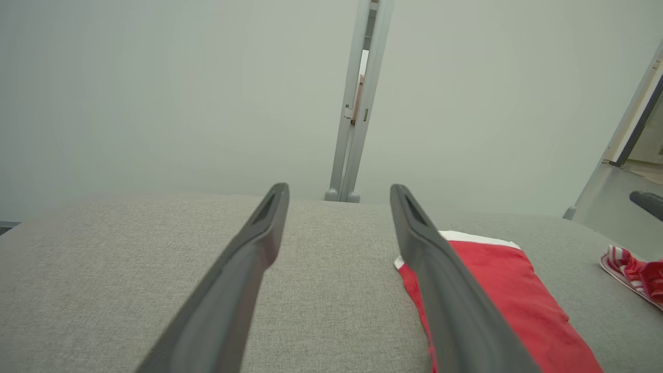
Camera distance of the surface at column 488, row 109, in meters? I'd estimate 0.746m.
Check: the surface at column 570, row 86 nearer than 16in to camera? no
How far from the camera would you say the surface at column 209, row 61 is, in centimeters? Around 59.8cm.
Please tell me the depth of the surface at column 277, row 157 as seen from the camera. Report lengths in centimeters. It's 72.5cm away.
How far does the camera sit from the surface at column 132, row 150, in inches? Close to 25.8in.
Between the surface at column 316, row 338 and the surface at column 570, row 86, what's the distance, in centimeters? Close to 102.1cm.
